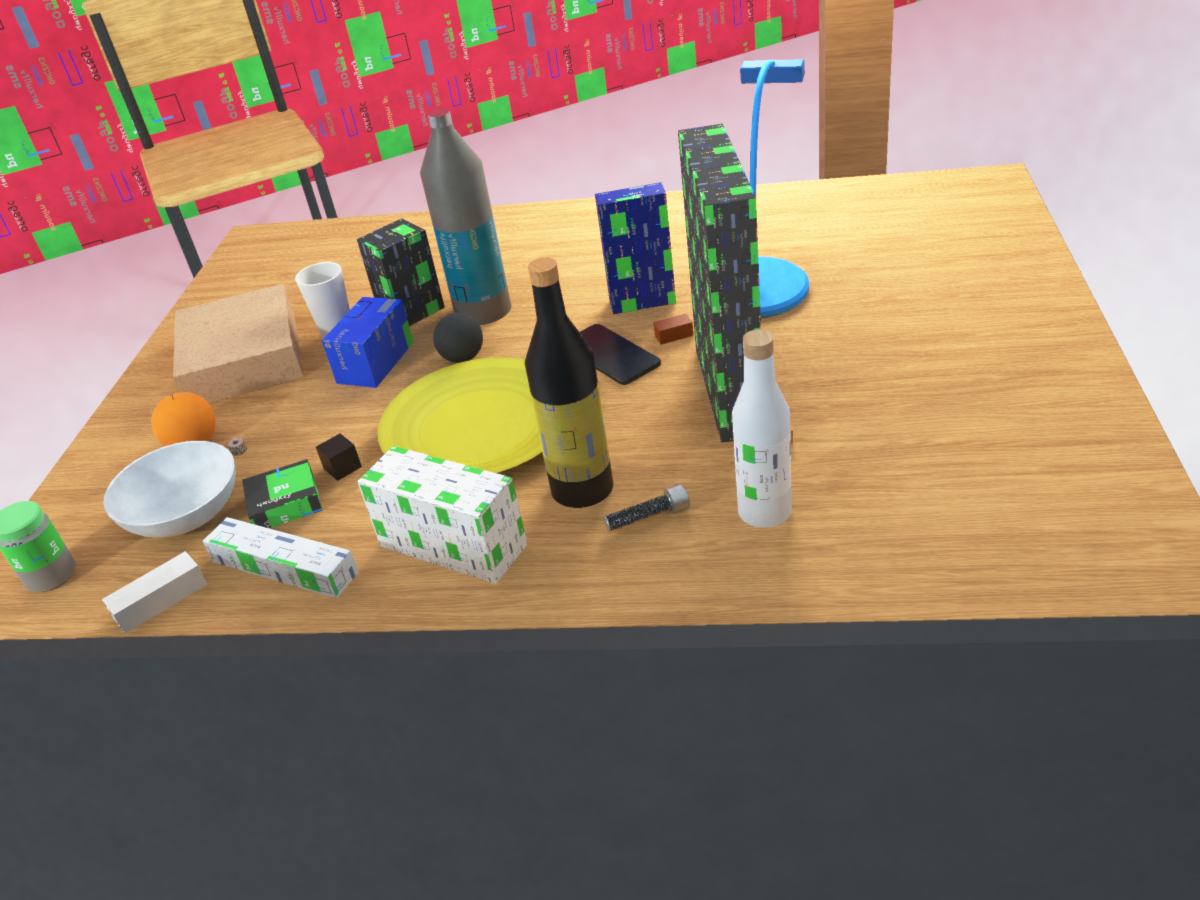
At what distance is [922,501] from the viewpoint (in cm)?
118.2

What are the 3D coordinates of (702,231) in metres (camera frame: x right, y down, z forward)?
(0.112, -0.239, 1.164)

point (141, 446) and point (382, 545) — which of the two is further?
point (141, 446)

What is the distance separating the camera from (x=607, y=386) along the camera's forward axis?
1430 mm

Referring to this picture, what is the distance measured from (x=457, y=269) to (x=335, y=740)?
2.849 feet

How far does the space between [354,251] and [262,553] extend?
2.591 feet

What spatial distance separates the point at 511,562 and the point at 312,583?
221 mm

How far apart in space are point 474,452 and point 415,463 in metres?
0.169

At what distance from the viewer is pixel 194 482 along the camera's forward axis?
136.3 cm

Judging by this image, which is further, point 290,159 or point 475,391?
point 290,159

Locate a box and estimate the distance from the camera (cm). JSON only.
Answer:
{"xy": [402, 268], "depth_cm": 156.6}

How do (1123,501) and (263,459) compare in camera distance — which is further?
(263,459)

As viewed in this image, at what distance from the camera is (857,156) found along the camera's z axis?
2219 millimetres

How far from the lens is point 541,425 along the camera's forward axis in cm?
118.7

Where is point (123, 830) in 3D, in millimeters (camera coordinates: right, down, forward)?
(-417, 333, 931)

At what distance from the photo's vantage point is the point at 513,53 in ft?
12.667

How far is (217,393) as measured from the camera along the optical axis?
1.516m

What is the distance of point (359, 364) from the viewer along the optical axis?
1478mm
